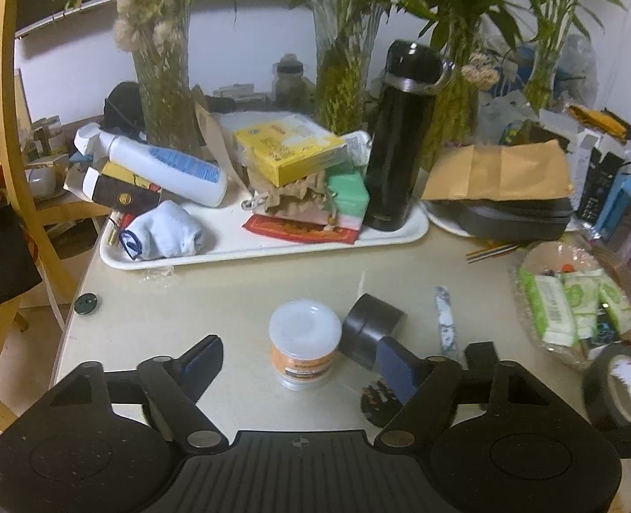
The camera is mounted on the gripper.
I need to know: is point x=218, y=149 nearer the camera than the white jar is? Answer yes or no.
No

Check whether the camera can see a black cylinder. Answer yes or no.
Yes

